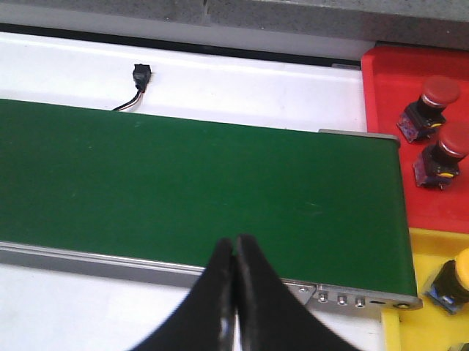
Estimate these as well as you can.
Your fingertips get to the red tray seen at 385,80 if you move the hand 19.8 cm right, 0.9 cm up and 39.8 cm forward.
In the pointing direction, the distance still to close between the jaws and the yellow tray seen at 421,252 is 20.8 cm.
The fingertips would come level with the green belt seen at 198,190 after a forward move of 19.6 cm.
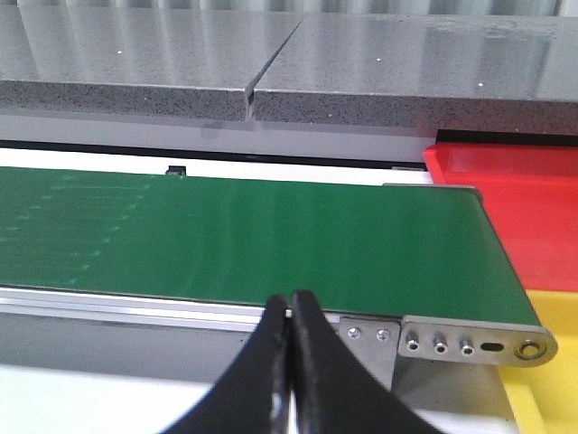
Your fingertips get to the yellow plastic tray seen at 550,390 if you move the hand 16.7 cm right, 14.1 cm down and 13.3 cm forward.
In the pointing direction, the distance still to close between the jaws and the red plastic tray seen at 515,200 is 36.1 cm.
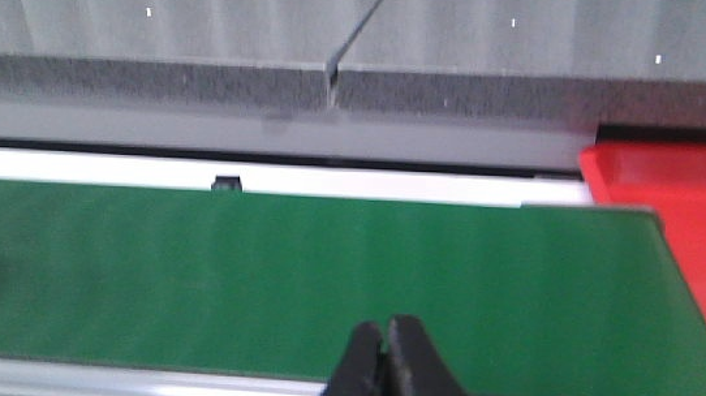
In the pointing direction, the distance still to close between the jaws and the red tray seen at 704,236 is 33.8 cm.
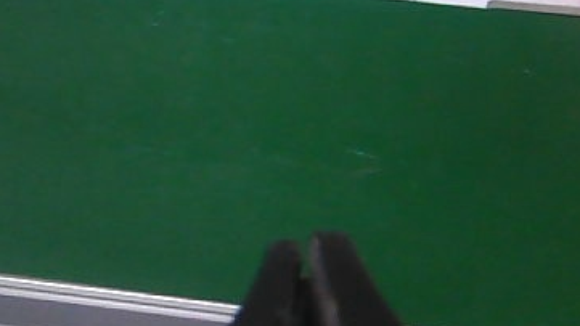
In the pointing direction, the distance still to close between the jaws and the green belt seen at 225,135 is 19.6 cm.
